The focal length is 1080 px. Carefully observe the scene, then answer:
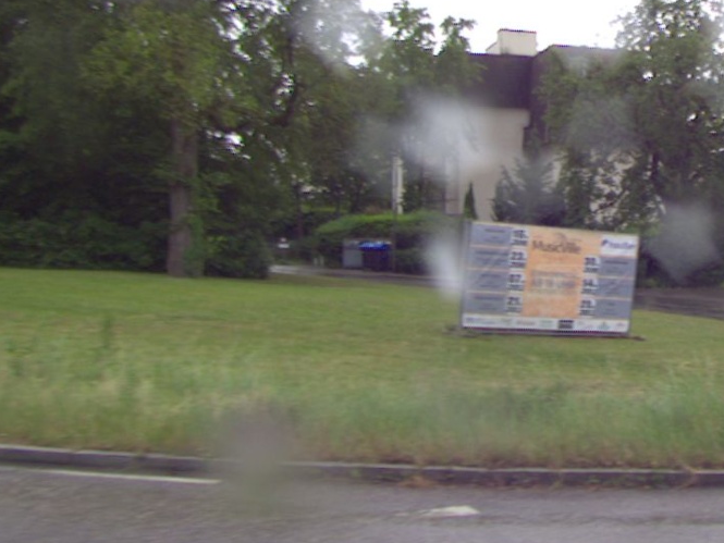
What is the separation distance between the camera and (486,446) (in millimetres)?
8033

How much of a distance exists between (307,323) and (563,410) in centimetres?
1074

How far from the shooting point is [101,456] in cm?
838

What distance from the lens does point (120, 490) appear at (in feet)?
24.7

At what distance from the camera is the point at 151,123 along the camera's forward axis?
4379 cm

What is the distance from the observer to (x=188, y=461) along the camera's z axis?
820cm

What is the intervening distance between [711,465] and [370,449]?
2.59 m

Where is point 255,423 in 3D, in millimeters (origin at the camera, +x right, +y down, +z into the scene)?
(-814, 1187, 9043)

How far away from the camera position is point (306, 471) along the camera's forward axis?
7.99 metres

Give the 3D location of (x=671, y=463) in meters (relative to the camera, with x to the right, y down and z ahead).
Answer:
(2.31, 1.39, 7.81)

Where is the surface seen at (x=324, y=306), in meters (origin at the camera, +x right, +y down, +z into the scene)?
(-0.68, 0.71, 23.20)

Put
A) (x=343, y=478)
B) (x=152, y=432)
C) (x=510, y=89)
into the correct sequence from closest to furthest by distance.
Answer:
(x=343, y=478), (x=152, y=432), (x=510, y=89)

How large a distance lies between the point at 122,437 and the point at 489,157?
6708 centimetres

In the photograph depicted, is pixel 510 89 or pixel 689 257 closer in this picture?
pixel 689 257

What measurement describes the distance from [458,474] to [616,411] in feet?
5.70

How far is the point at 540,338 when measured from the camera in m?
17.7

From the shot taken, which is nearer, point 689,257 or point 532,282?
point 532,282

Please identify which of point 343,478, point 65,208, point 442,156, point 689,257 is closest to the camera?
point 343,478

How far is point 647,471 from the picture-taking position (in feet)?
25.4

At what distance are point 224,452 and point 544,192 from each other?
53983 mm

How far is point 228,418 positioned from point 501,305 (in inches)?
407

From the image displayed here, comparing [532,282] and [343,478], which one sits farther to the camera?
[532,282]

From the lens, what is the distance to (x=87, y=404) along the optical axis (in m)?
9.24
